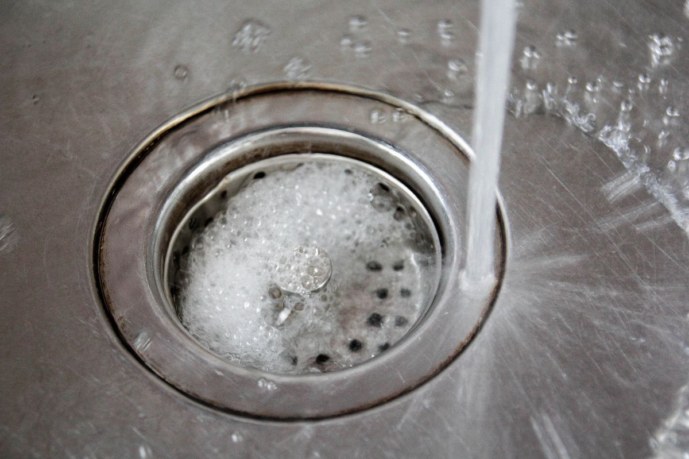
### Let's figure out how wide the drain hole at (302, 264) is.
Around 8 cm across.

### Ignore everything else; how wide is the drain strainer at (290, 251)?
11 cm, roughly.

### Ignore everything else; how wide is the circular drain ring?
11 cm wide.

